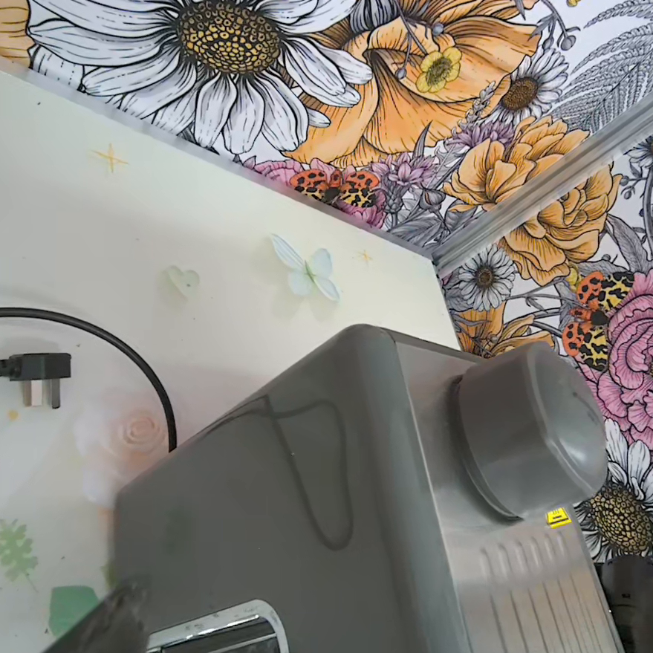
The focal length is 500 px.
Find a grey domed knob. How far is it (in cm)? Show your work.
Pixel: (524, 403)
Edges: (463, 456), (598, 406)
Apparent span = √((598 - 463)² + (456 - 406)²) = 144 px
True span ≈ 6.6 cm
Depth = focal length × true span / apparent span = 500 × 6.6 / 144 = 22.9 cm
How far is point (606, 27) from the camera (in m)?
0.665
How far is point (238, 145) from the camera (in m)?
0.661
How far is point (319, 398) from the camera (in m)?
0.241
